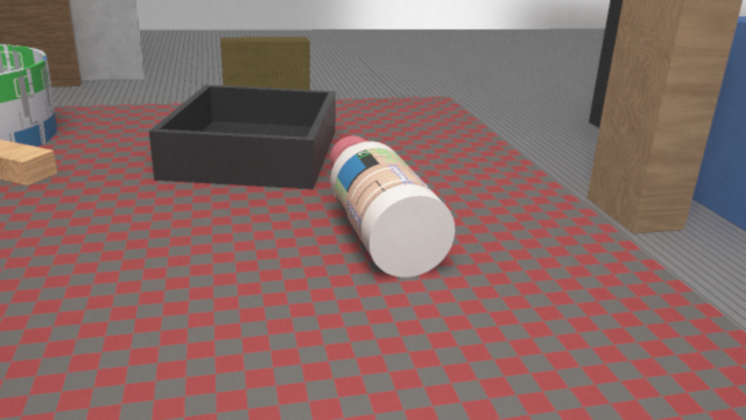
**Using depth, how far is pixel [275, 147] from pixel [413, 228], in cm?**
14.6

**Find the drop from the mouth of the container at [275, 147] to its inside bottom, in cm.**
3.1

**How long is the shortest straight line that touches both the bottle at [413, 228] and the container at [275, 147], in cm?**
1.1

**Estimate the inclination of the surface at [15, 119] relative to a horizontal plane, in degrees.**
89

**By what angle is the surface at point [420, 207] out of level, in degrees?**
90

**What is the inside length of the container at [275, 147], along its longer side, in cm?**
12.1

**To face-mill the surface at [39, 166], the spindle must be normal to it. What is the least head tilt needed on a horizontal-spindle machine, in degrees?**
0

